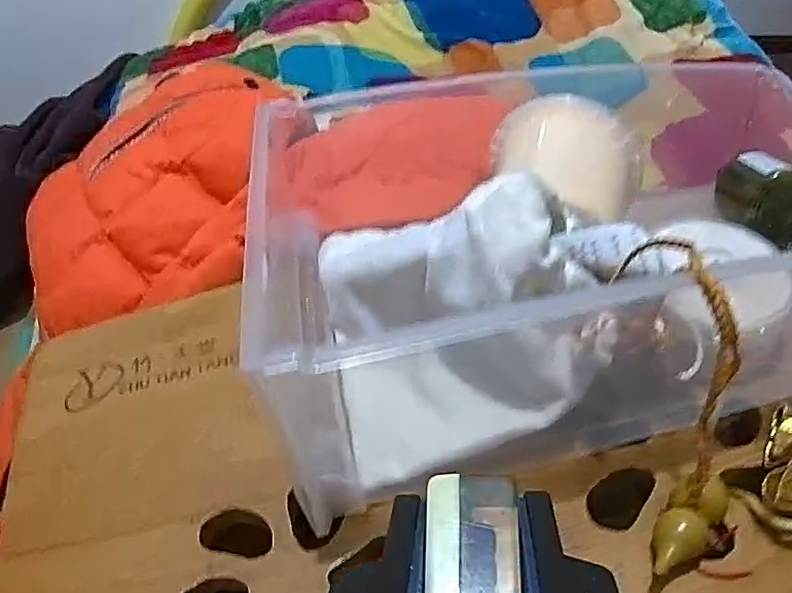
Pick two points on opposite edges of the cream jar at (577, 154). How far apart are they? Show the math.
Real span ~ 5.9 cm
Opposite edges: (504, 118), (632, 182)
Span in pixels = sqrt((632 - 504)**2 + (182 - 118)**2) = 143 px
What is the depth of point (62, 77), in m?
1.287
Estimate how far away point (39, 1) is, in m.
1.110
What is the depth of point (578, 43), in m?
0.698
